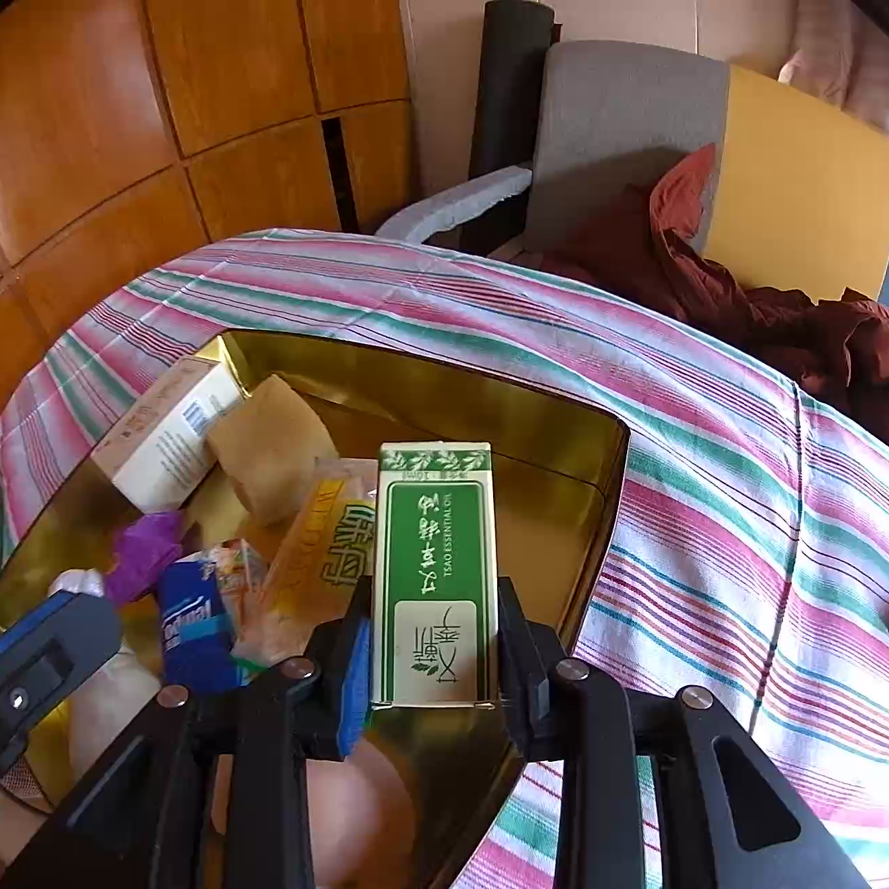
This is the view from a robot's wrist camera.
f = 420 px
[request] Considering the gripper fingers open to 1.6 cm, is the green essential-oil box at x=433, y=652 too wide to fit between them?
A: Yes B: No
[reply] A
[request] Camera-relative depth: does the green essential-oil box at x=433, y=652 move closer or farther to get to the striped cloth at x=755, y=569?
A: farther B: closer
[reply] A
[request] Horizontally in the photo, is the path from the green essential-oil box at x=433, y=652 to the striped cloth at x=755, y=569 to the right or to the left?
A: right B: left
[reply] A
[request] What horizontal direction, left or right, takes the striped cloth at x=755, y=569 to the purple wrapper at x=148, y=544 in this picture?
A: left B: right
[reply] A
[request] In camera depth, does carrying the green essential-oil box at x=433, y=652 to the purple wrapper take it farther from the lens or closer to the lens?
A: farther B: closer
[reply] A
